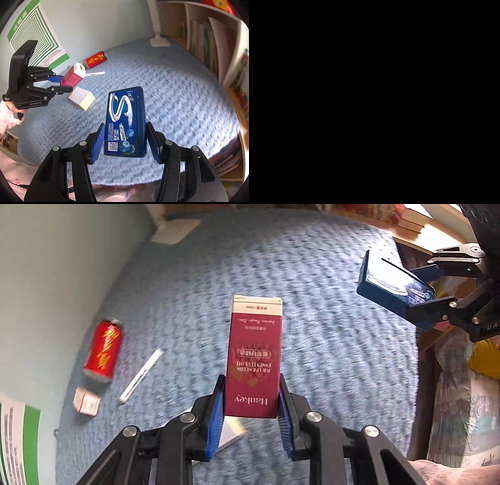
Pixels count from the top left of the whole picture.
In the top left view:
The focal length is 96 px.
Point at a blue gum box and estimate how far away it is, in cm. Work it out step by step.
Pixel: (126, 121)
Endpoints: (105, 121), (146, 122)
Size in pixels = sqrt((146 - 105)^2 + (122 - 121)^2) = 41 px
True size ≈ 4.8 cm
Distance = focal length * true size / size in pixels = 96 * 4.8 / 41 = 11.2 cm
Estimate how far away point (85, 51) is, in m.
0.56
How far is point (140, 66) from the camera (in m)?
0.37
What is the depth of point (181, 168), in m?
0.15
